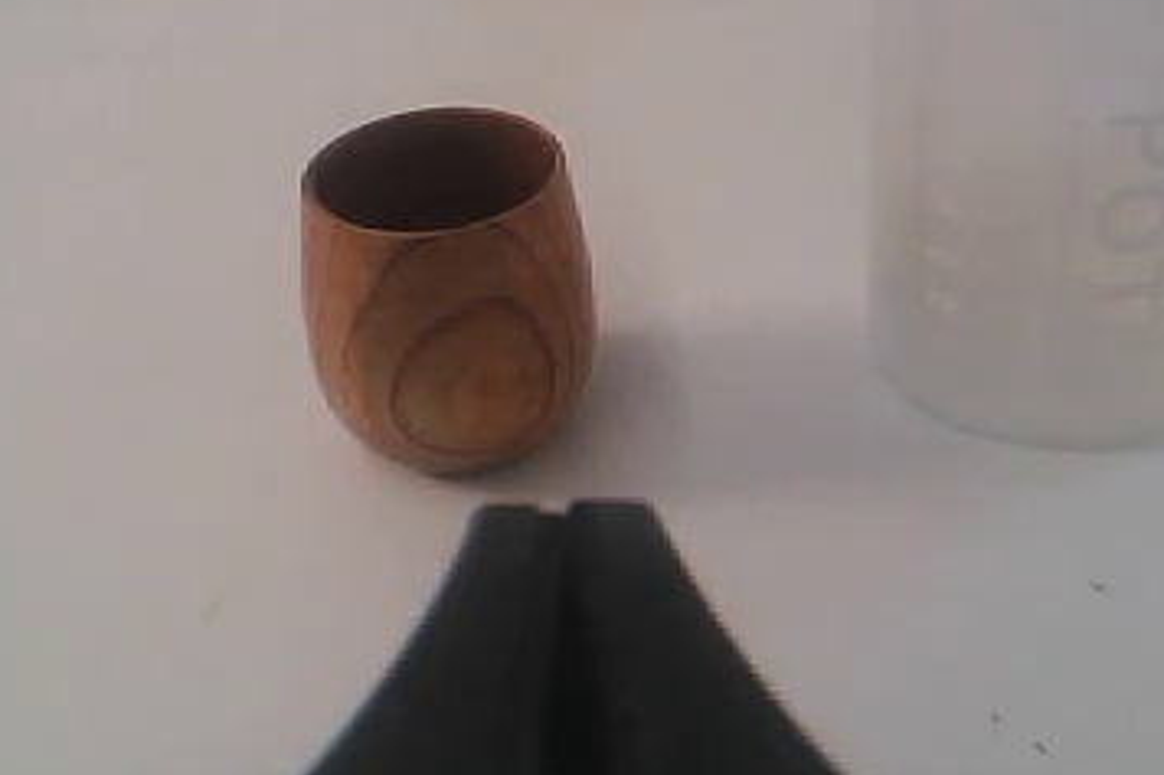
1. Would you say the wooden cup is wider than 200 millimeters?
no
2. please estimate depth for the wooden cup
about 373 millimeters
